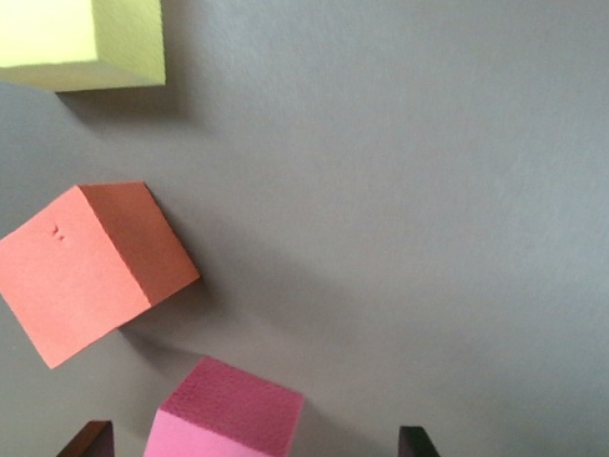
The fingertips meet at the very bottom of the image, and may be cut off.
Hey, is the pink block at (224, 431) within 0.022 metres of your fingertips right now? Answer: Nope
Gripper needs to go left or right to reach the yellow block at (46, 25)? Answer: left
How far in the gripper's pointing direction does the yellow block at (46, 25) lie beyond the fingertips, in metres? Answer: 0.032
